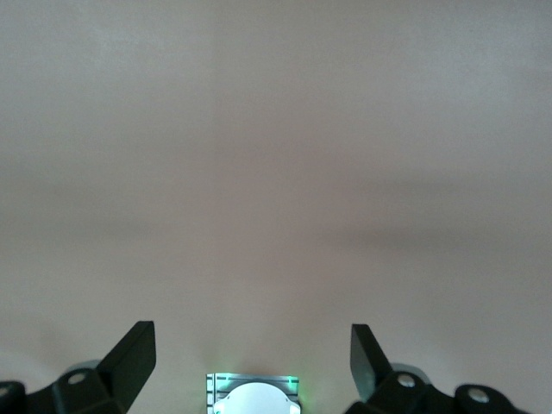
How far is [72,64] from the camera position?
510 millimetres

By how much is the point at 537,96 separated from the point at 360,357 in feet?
1.959

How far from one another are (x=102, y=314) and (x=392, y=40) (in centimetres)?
70.6

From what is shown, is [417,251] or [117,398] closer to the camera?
[117,398]

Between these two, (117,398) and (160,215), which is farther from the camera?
(160,215)

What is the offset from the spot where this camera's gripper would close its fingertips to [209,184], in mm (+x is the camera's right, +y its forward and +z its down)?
(-106, 403, -101)

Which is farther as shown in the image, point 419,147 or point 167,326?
point 167,326

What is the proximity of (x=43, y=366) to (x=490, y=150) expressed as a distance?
94.7cm

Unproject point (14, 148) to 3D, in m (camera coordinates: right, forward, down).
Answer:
(-0.439, 0.549, -0.099)

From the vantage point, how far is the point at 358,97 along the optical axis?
525mm

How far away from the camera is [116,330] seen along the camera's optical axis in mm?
656

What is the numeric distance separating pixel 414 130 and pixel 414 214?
14.5 centimetres

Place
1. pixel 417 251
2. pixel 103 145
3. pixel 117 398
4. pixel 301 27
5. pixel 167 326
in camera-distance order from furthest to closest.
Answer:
pixel 167 326 → pixel 417 251 → pixel 103 145 → pixel 301 27 → pixel 117 398

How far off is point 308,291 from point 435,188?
292 mm

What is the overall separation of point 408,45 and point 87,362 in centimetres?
83.4

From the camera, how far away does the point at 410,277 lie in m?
0.621

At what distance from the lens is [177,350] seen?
67.0 cm

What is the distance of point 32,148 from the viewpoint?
54.8 cm

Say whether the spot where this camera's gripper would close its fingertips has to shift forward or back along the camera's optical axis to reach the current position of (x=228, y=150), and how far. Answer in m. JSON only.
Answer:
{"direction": "forward", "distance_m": 0.386}

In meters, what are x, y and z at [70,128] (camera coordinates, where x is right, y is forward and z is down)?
(-0.338, 0.539, -0.131)

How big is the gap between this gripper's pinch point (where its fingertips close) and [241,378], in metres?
0.610

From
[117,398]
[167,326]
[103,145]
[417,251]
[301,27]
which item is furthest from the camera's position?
[167,326]

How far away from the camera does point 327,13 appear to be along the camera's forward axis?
0.489 metres

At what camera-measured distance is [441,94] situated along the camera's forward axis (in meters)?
0.524

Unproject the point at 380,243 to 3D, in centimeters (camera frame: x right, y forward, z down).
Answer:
(18.5, 60.1, 6.4)

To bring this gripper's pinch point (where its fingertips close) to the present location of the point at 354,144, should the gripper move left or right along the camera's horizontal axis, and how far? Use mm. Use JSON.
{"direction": "right", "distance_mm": 135}

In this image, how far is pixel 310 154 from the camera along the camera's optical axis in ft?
1.809
